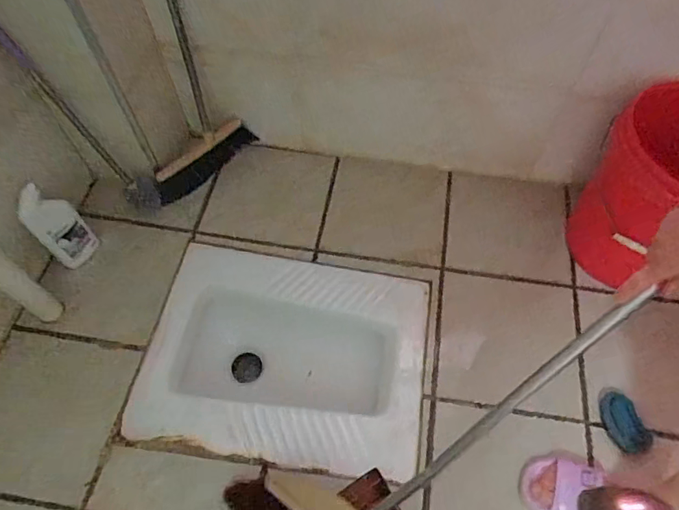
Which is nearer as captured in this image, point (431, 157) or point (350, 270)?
point (350, 270)

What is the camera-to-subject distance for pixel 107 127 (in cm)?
111.4

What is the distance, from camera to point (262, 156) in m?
1.332

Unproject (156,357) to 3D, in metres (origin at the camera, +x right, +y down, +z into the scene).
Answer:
(-0.399, 0.223, 1.067)

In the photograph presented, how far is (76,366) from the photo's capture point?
104.6 centimetres

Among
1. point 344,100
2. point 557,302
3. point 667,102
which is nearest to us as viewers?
point 667,102

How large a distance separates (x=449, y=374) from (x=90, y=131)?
3.201ft

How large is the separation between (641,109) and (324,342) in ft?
2.721

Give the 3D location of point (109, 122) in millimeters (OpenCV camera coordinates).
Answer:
(-524, -303, 1105)

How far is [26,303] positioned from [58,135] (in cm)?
37.9

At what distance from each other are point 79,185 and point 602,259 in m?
1.213

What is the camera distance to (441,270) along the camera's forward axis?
112.9 centimetres

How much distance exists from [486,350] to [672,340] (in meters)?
0.396

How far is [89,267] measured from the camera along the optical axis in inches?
44.57

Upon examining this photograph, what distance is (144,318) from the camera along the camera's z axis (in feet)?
3.693

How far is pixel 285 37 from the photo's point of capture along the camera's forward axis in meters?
1.064

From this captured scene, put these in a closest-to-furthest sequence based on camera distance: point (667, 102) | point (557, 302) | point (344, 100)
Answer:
point (667, 102) < point (557, 302) < point (344, 100)

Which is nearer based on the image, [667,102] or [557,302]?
[667,102]

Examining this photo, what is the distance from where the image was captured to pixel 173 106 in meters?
1.264

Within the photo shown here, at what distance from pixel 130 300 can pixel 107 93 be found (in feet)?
1.517

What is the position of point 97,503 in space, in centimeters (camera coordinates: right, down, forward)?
(-42.9, 44.0, 87.8)

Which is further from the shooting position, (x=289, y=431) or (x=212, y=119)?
(x=212, y=119)

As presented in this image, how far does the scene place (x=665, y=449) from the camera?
889mm
